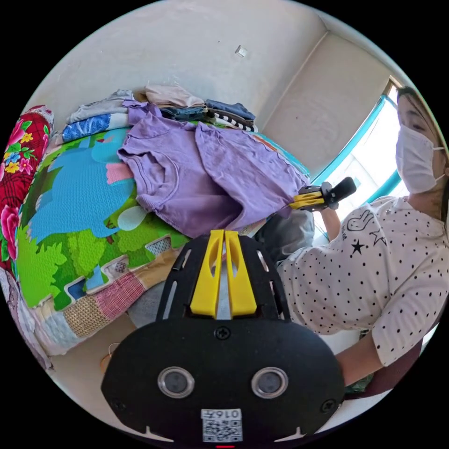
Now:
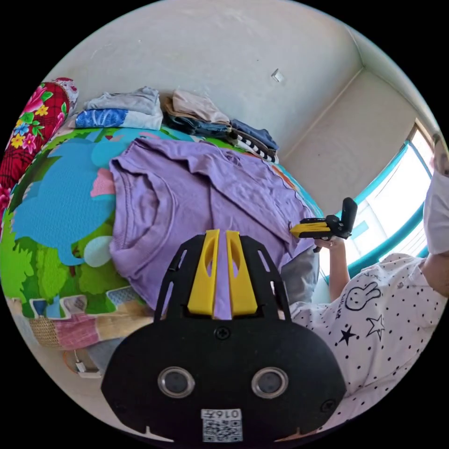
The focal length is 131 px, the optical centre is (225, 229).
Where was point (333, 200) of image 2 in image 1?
[318, 159]
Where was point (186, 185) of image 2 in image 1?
[182, 156]
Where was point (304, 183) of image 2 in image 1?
[287, 147]
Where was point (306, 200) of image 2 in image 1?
[290, 160]
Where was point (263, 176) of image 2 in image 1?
[245, 144]
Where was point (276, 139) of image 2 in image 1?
[251, 110]
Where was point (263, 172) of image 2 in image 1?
[244, 140]
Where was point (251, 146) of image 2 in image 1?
[229, 120]
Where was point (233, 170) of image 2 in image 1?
[217, 141]
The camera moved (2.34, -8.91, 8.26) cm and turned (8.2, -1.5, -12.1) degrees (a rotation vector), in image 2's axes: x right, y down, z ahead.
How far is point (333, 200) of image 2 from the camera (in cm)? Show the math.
In image 1: (318, 159)
Lens distortion: too large to triangulate
Depth ~ 158.4 cm
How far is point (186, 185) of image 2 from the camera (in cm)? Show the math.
In image 1: (182, 156)
Lens distortion: too large to triangulate
Depth ~ 34.3 cm
